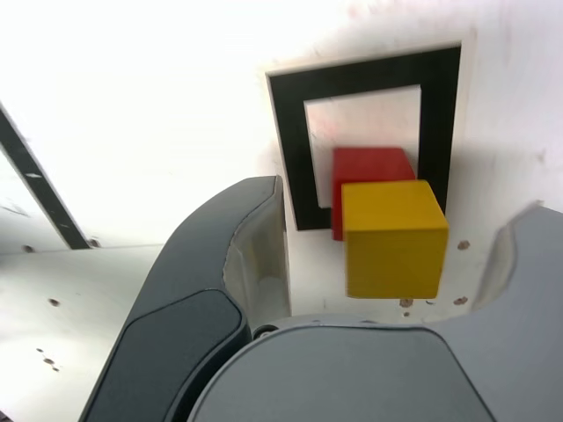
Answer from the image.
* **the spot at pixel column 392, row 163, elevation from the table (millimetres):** 21
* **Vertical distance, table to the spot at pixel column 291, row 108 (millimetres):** 0
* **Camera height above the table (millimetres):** 191
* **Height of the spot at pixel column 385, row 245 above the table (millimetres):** 79
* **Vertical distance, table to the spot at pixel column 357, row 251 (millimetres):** 79
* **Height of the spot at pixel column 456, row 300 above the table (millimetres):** 0
